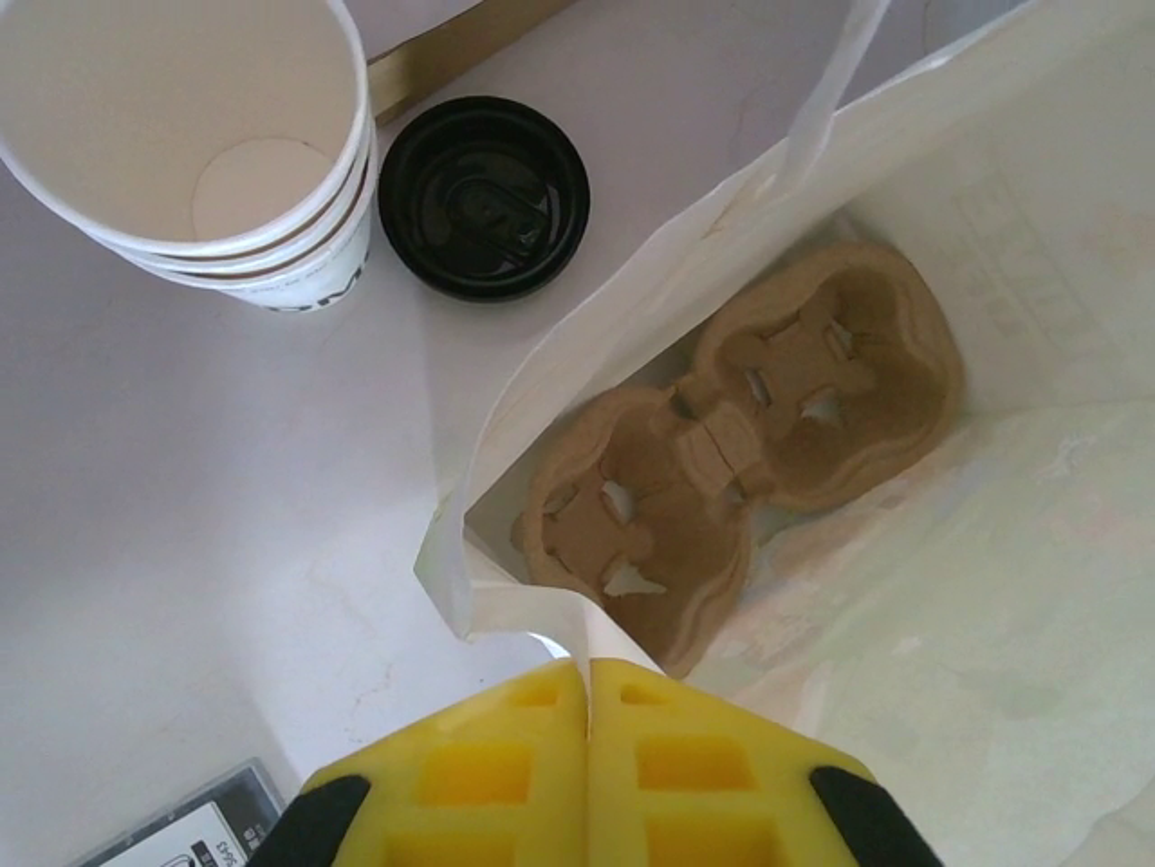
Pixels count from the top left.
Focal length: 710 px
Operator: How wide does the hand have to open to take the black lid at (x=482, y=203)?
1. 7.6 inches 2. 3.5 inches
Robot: 2
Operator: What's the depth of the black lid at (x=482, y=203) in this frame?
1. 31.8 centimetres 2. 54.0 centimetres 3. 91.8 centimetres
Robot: 1
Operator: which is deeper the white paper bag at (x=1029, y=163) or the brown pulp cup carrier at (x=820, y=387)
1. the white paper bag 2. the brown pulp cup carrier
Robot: 2
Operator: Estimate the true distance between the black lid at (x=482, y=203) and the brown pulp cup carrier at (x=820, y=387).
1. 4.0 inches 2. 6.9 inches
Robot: 2
